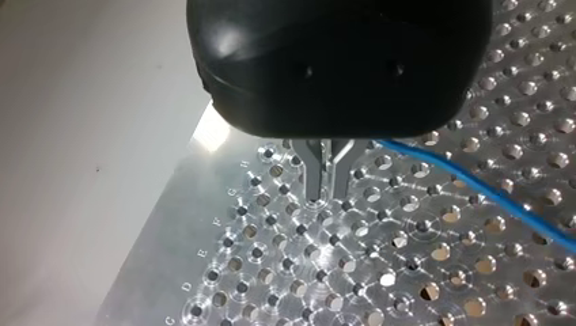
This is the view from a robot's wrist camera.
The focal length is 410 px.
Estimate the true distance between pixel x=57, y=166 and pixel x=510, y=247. 144.0 cm.
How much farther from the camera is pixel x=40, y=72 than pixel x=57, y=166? 27.4 cm.
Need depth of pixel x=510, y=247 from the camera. 19.0 cm.
